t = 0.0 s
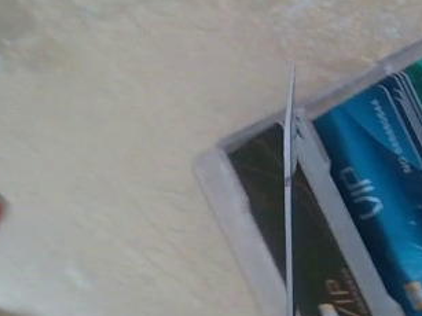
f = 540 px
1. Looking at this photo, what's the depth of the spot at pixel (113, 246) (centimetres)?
Close to 24.9 centimetres.
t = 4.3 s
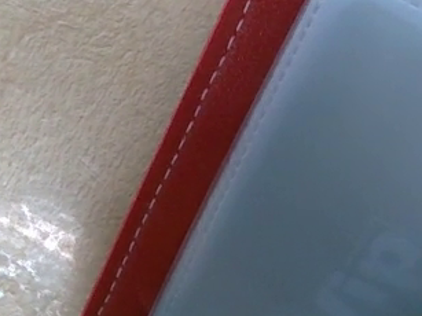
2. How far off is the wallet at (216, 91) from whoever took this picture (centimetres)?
It's 8.8 centimetres away.
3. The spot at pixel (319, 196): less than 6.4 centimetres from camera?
No.
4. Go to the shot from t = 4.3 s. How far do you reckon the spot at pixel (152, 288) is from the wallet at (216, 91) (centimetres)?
Straight line: 3.7 centimetres.
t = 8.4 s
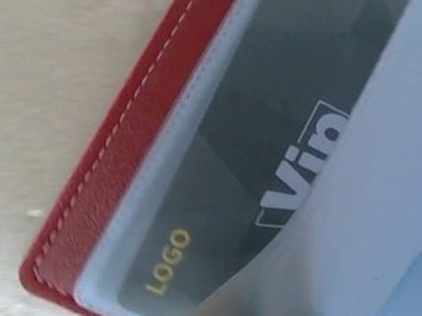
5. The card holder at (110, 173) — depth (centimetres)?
12.2 centimetres or so.
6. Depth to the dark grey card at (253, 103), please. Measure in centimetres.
11.5 centimetres.
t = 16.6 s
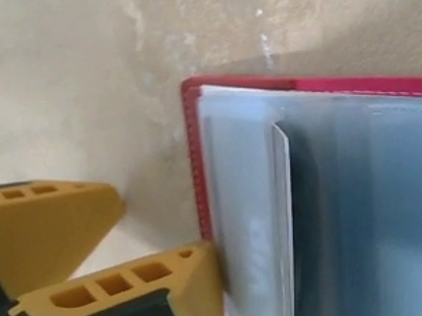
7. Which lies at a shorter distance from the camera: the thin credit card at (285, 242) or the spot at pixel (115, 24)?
The thin credit card at (285, 242) is closest.
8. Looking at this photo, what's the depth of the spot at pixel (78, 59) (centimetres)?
The depth is 25.4 centimetres.
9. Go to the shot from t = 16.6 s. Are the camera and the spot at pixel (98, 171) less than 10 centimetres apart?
No.
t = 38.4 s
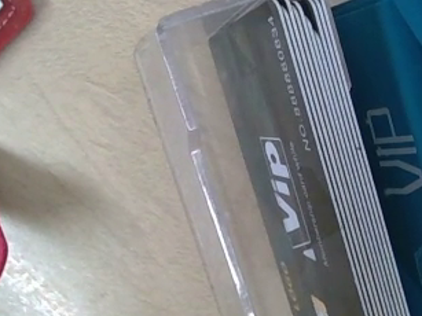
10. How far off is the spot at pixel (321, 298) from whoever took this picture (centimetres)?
The depth is 12.7 centimetres.
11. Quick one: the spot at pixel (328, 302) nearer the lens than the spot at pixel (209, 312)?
Yes.
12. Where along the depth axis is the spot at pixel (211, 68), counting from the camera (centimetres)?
Close to 15.7 centimetres.
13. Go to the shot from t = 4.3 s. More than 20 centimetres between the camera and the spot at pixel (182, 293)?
No.
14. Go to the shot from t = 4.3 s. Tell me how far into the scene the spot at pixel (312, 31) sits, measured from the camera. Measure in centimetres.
7.9 centimetres.
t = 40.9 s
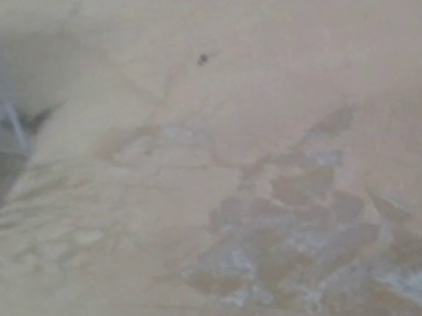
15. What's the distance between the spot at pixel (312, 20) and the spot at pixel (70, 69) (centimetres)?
Straight line: 14.2 centimetres.
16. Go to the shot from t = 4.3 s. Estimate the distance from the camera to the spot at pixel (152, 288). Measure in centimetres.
It's 9.8 centimetres away.
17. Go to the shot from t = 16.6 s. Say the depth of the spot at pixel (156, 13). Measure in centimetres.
About 19.3 centimetres from the camera.
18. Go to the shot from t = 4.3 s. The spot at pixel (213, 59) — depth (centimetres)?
8.8 centimetres.
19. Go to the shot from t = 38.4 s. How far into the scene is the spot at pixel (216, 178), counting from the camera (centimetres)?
Maybe 16.3 centimetres.
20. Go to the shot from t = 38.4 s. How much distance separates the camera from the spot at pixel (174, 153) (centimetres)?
The camera is 16.3 centimetres from the spot at pixel (174, 153).
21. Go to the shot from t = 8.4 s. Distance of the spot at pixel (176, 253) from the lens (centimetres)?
I'd say 12.1 centimetres.
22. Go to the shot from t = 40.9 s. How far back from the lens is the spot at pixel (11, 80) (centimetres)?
Approximately 32.3 centimetres.
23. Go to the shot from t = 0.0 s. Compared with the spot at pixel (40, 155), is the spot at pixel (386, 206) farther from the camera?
No.
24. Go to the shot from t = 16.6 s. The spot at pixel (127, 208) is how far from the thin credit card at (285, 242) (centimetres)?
Around 10.6 centimetres.
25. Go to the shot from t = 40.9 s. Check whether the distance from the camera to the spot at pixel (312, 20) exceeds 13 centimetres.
Yes.
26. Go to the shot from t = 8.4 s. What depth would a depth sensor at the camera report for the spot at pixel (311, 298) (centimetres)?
Around 9.5 centimetres.
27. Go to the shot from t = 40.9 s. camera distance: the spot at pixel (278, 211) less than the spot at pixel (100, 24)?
Yes.
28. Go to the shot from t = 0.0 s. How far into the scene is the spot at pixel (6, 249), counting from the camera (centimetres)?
Looks like 25.5 centimetres.
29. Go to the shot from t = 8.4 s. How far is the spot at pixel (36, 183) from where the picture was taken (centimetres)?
The depth is 12.5 centimetres.
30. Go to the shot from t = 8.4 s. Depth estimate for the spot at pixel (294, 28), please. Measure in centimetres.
About 11.3 centimetres.
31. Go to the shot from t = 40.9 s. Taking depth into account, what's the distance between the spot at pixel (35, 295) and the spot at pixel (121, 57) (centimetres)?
Approximately 14.6 centimetres.
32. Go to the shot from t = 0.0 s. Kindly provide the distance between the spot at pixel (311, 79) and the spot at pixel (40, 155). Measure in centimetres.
roughly 12.5 centimetres
